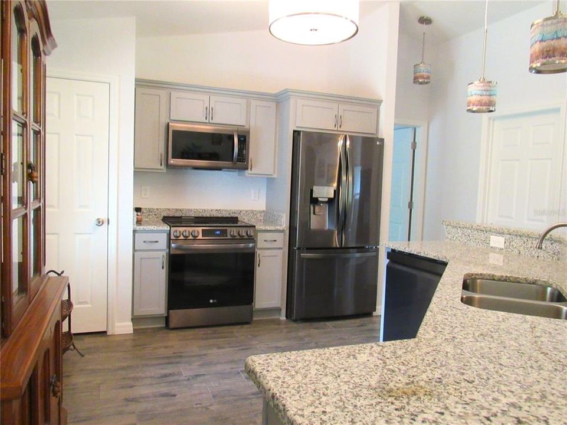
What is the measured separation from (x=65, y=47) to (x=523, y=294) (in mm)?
3359

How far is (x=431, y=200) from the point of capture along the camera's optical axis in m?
5.40

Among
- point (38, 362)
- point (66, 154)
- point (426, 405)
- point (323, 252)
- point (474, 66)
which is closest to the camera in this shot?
point (426, 405)

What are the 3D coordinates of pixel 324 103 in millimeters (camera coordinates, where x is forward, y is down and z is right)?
(4090, -1009, 375)

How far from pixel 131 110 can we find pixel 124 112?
55 millimetres

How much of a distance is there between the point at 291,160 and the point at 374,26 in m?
1.61

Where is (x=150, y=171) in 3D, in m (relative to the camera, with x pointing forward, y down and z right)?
(3.87, -0.36, -1.16)

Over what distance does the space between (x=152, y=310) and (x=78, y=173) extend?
48.8 inches

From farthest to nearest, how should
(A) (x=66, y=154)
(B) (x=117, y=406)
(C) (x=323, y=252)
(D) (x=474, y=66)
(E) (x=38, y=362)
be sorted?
1. (D) (x=474, y=66)
2. (C) (x=323, y=252)
3. (A) (x=66, y=154)
4. (B) (x=117, y=406)
5. (E) (x=38, y=362)

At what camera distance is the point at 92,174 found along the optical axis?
11.1 ft

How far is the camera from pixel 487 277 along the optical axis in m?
2.10

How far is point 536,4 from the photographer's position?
161 inches

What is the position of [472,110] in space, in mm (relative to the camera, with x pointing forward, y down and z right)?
(2904, -670, 1240)

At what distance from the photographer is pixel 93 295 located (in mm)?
3498

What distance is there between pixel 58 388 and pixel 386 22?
153 inches

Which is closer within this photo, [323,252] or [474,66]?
[323,252]

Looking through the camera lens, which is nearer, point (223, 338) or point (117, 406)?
point (117, 406)

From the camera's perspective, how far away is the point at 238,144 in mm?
3998

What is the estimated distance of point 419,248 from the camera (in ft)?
9.20

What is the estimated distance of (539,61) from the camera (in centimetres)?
174

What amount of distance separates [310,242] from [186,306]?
121cm

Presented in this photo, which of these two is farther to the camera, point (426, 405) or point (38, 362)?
point (38, 362)

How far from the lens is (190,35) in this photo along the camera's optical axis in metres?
4.25
